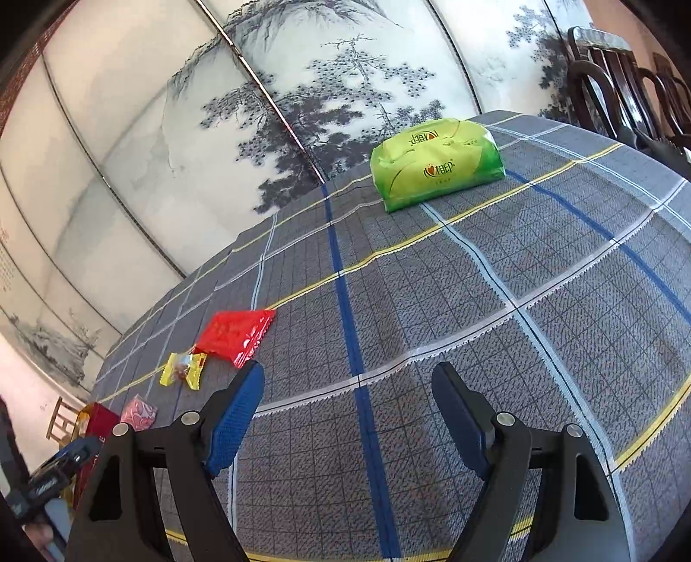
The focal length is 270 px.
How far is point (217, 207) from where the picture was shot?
0.59 meters

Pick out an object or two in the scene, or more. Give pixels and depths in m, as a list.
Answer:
- table (540, 303): 0.124 m
- folding screen (302, 108): 0.478 m

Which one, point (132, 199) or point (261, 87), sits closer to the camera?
point (261, 87)

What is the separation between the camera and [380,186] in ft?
0.81

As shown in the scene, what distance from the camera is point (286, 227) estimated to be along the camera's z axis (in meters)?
0.40

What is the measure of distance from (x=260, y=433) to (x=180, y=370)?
13.3cm

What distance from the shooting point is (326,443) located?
5.20 inches

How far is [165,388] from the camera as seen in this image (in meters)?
0.26

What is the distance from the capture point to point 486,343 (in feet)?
0.42

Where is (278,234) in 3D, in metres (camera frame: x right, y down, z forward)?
(-0.105, -0.089, 0.392)

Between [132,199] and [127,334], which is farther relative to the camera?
[127,334]

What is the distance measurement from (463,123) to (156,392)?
0.49m

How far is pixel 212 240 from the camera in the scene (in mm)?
647

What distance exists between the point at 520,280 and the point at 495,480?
0.434ft

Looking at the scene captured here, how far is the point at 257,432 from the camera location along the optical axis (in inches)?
6.24

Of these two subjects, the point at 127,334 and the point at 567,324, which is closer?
the point at 567,324

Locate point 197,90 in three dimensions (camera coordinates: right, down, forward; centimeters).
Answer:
(-33.7, -45.6, 39.4)

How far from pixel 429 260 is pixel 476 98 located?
67.3cm
